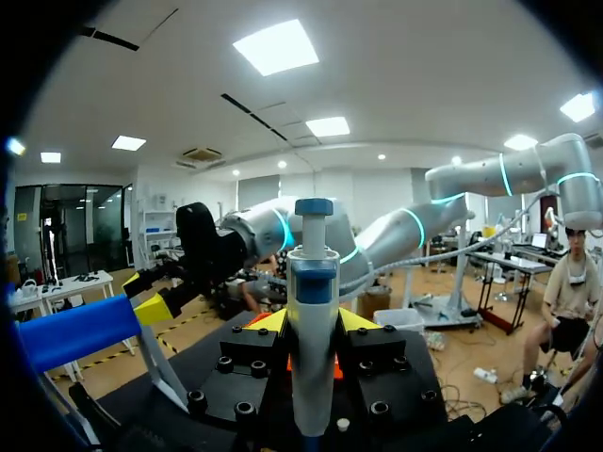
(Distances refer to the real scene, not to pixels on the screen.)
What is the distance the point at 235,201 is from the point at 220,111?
4.392 meters

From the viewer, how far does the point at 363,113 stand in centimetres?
237.0

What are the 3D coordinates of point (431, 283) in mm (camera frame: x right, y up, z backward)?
(2129, -861, -3032)

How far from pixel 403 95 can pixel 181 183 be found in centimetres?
513.7

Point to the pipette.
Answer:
(311,319)

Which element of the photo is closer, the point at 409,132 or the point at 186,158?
the point at 409,132

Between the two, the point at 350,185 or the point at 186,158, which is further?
the point at 350,185

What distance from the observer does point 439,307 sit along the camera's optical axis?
1.874 m

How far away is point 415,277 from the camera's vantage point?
136.57 inches

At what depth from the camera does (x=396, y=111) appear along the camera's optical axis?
7.193 ft

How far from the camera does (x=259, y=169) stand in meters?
4.927

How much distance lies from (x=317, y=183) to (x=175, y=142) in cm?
375.9

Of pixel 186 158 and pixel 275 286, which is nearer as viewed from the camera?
pixel 275 286

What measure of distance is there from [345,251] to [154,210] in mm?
4763

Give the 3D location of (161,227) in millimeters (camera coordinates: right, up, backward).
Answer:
(-3532, 193, -3755)

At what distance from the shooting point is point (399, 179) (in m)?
4.738

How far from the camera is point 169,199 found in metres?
3.947

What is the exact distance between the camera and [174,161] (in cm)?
357.1
